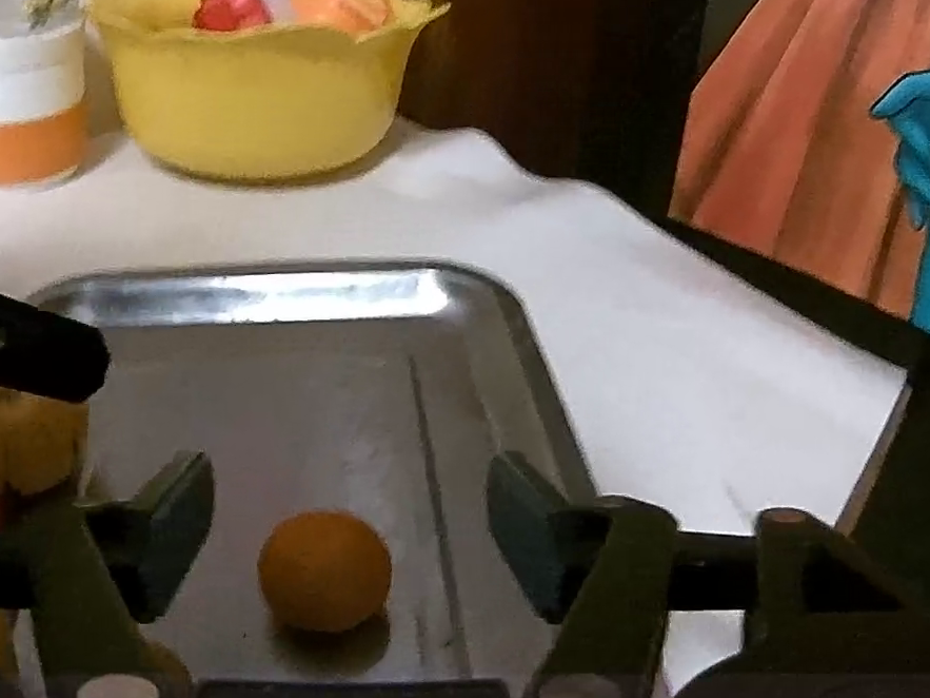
### How broad is the orange @ (327, 567)? Give it in centimeters.
3.3

### closer one? the metal tray / the yellow bowl
metal tray

### Find the distance between the orange @ (327, 567) and the camera. Give it in centimeters.
17.9

